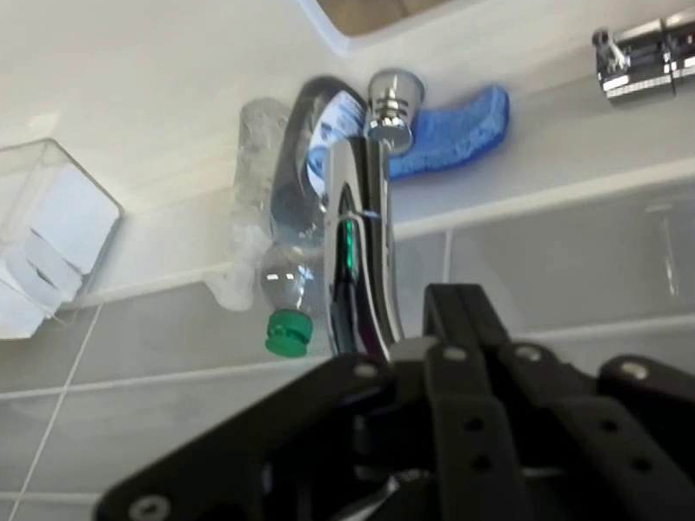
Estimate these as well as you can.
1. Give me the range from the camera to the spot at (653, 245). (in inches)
15.7 inches.
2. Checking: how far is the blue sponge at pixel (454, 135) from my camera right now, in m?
0.488 meters.
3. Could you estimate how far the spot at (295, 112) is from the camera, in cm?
50.2 centimeters.
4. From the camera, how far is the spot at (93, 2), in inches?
19.6 inches.
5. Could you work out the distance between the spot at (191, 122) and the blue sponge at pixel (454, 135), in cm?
24.9 centimeters.
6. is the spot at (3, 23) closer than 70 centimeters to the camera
Yes.
